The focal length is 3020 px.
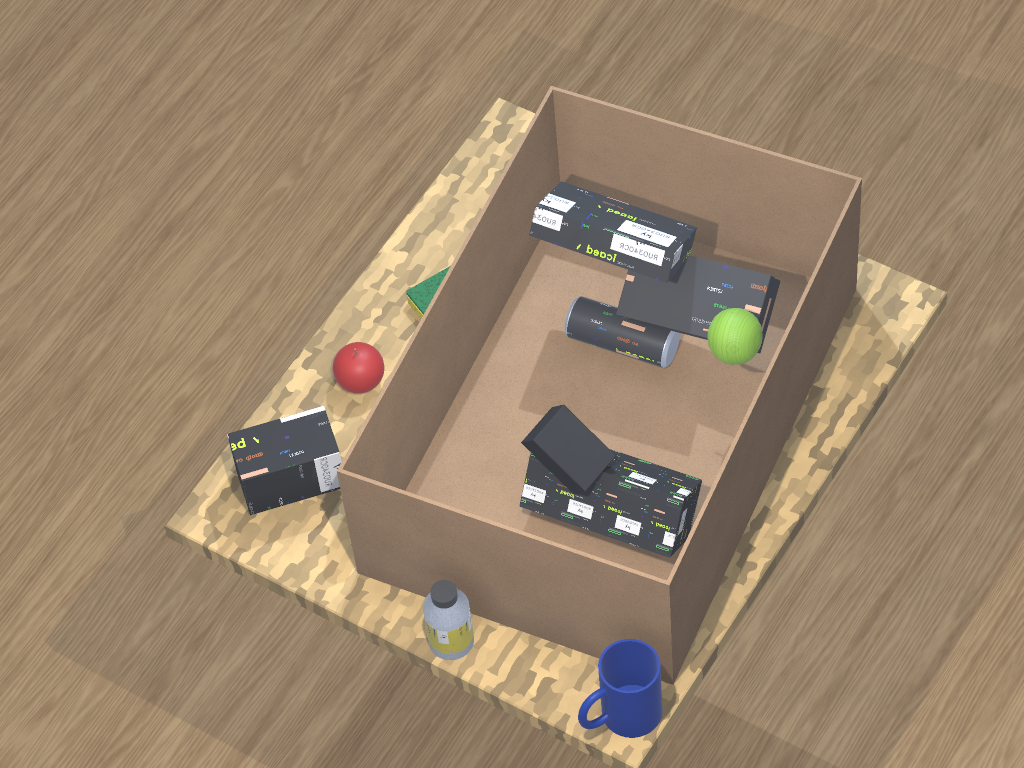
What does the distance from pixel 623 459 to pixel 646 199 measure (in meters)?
0.399

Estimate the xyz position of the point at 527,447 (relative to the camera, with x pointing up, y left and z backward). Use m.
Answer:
(-0.073, -0.018, -3.478)

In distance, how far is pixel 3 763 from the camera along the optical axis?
4.497m

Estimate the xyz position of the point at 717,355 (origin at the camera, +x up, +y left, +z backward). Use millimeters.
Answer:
(33, -240, -3515)

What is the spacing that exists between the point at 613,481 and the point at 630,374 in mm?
238

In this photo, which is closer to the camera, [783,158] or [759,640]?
[783,158]

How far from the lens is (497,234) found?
3630mm

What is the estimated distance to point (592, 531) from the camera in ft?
11.651

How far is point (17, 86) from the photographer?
17.250ft

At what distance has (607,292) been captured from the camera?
12.300 ft

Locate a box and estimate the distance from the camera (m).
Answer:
[621, 502], 3.479 m

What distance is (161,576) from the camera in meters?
4.666

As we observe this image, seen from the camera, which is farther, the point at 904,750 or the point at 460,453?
the point at 904,750

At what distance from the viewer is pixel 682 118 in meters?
5.122

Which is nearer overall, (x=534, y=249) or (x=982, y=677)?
(x=534, y=249)

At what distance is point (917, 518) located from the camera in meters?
4.639

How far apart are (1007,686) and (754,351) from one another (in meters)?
1.159

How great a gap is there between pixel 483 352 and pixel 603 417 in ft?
0.585
